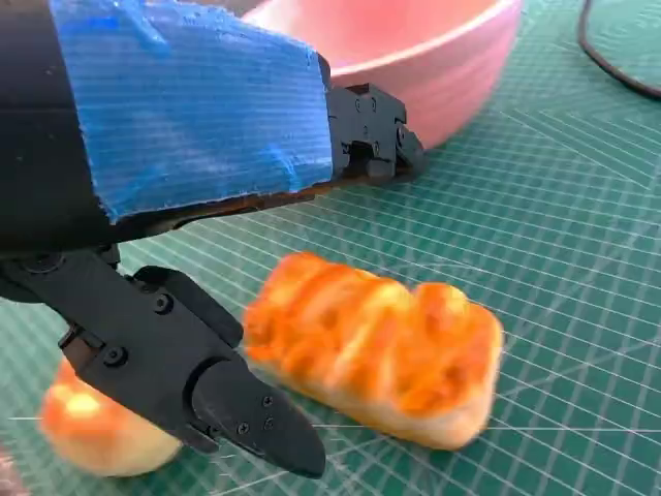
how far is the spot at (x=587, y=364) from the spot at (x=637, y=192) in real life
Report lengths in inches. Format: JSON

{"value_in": 4.3}

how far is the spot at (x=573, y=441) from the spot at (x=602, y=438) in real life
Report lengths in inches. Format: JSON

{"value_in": 0.4}

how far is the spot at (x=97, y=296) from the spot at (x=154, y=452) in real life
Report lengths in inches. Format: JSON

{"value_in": 5.1}

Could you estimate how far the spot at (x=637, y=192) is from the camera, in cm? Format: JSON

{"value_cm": 21.5}

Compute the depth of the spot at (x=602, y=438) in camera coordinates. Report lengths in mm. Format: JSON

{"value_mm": 146}

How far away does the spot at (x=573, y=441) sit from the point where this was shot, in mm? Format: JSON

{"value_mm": 147}

